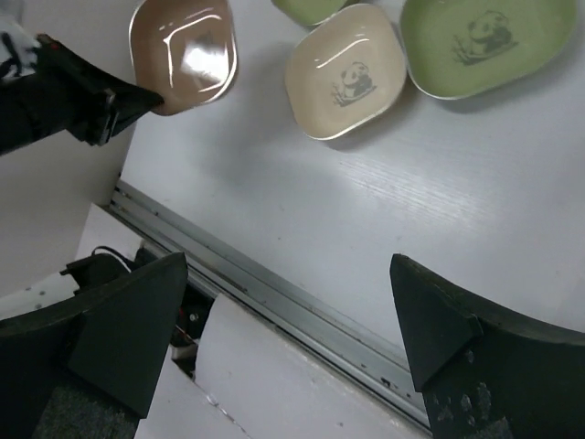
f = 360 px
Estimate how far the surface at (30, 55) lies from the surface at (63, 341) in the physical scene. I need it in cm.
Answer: 40 centimetres.
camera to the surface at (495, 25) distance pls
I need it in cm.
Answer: 36 centimetres.
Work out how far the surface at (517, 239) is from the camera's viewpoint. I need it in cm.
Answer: 33 centimetres.
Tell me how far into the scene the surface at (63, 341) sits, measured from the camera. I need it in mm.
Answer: 74 millimetres.
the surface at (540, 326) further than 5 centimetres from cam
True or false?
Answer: True.
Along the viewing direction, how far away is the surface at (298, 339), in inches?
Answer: 18 inches.
